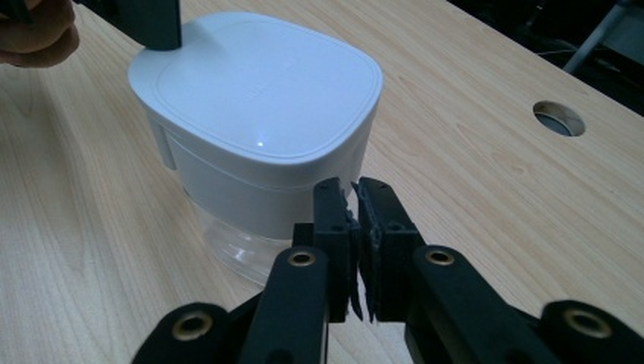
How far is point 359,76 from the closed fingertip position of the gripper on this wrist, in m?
0.05

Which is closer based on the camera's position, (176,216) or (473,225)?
(176,216)

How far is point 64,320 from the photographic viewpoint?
6.65 inches

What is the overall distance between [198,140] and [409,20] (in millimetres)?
372

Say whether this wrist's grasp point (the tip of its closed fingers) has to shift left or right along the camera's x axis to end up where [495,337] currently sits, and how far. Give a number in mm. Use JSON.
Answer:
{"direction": "right", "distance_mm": 17}

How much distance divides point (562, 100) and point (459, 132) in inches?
5.46

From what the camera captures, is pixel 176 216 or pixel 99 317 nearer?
pixel 99 317

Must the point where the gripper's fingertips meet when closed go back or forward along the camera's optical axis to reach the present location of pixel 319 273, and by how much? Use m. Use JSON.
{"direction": "back", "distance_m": 0.048}

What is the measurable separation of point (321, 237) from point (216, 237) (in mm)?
147

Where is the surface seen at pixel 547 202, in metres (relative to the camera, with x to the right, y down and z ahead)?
(0.173, 0.016, 0.252)

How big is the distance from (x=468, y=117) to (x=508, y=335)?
0.28m

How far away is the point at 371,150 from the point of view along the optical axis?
0.26m

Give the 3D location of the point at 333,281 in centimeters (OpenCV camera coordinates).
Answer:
(0.3, 2.3, 7.5)

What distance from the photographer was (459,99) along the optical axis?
0.32 metres

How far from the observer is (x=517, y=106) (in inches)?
12.53

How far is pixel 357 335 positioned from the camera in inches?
7.14

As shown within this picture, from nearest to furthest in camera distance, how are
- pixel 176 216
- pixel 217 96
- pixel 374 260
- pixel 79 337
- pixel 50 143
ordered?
pixel 374 260 → pixel 217 96 → pixel 79 337 → pixel 176 216 → pixel 50 143

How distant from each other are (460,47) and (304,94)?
1.059 ft

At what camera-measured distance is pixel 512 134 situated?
0.29m

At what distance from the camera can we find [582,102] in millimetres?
335

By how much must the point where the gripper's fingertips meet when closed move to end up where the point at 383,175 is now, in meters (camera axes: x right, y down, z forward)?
(0.038, -0.011, 0.137)

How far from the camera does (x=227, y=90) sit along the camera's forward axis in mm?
117

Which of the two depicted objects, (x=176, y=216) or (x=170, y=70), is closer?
(x=170, y=70)

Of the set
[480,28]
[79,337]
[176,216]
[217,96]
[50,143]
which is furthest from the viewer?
[480,28]

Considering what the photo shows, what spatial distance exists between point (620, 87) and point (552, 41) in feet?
1.15

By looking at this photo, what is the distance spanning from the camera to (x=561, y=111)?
1.084 feet

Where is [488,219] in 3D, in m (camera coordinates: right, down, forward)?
(0.120, 0.027, 0.237)
